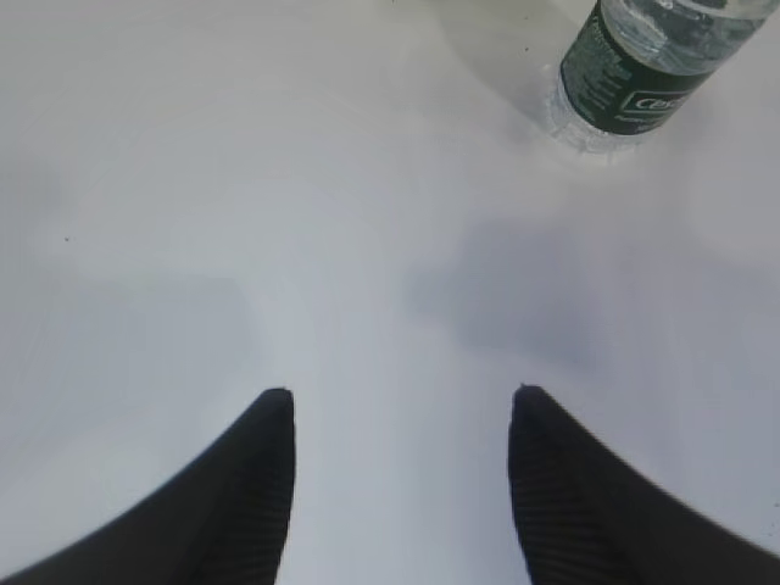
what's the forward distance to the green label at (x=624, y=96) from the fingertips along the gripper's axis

17.7 centimeters

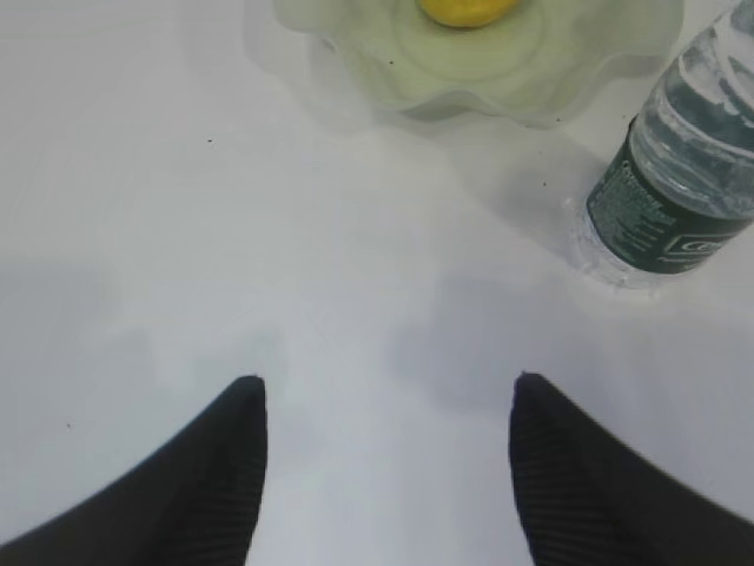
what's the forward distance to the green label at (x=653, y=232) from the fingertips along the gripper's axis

12.3 centimeters

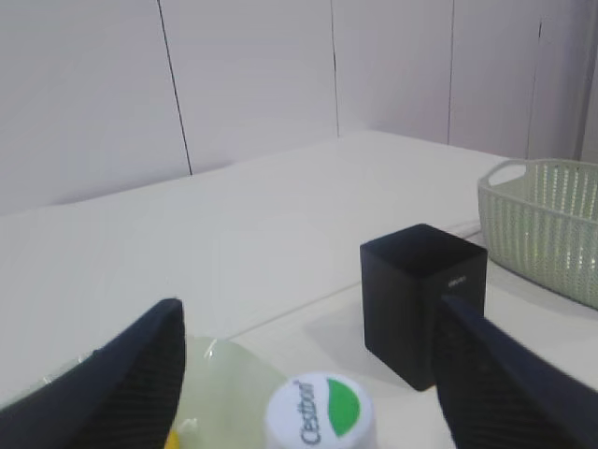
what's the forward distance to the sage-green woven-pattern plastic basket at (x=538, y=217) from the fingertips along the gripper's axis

31.8 centimeters

